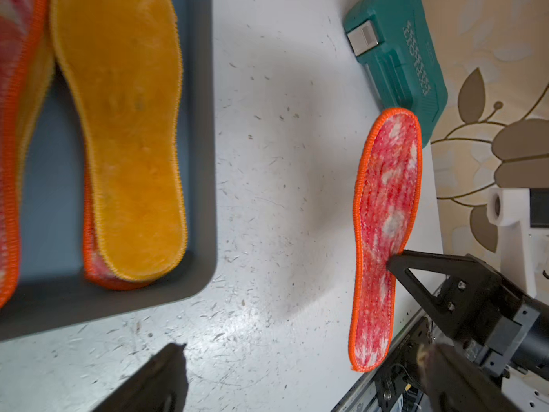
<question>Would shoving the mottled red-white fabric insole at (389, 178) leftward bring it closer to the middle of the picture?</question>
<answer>yes</answer>
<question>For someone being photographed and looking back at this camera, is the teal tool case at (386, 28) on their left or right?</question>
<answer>left</answer>
